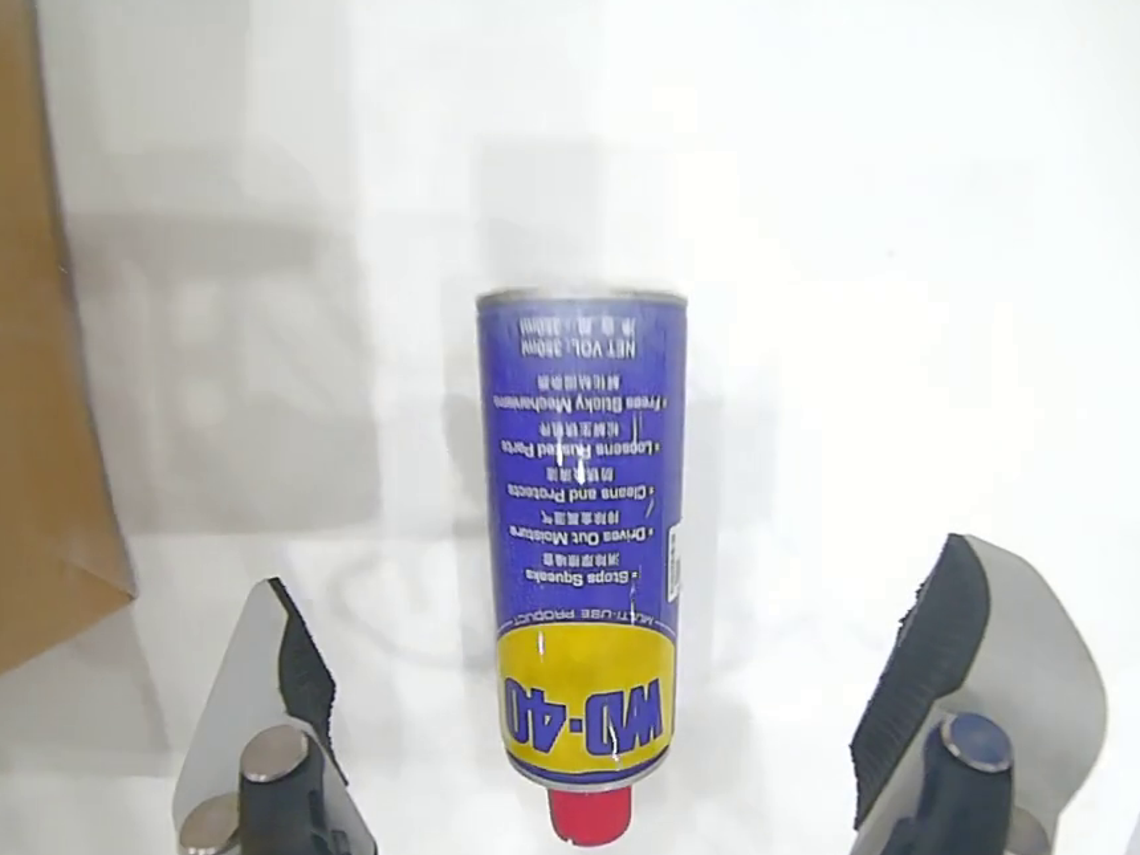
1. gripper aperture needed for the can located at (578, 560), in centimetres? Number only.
6.1
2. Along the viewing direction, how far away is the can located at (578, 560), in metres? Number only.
0.199
